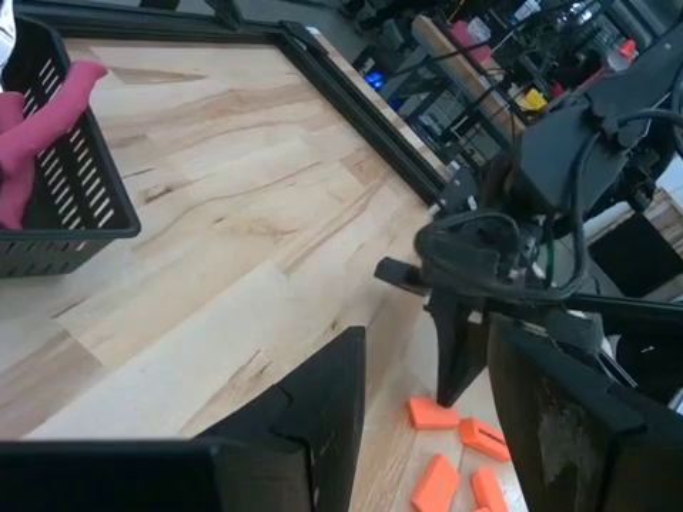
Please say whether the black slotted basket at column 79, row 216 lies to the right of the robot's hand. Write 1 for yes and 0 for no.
0
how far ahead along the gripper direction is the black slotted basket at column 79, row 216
13.7 cm
